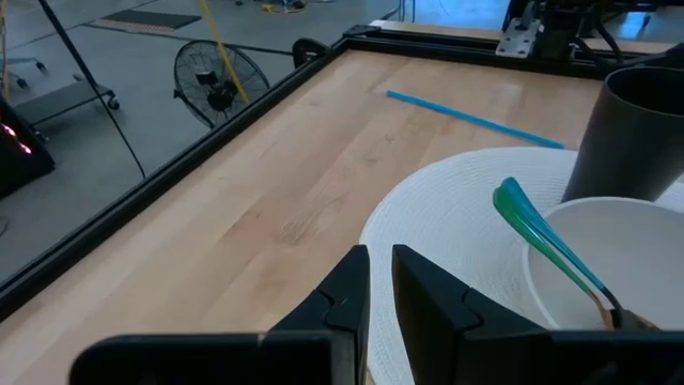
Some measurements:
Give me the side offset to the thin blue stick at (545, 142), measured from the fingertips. right by 23.3 centimetres
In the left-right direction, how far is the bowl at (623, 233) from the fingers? right by 19.2 centimetres
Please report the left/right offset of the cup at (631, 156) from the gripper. right by 19.5 centimetres
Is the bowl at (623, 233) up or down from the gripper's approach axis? down
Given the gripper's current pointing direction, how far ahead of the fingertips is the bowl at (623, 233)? 12.9 centimetres
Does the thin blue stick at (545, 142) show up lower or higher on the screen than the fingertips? higher
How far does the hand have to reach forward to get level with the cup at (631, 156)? 14.5 centimetres
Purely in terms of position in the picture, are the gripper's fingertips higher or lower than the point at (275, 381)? higher
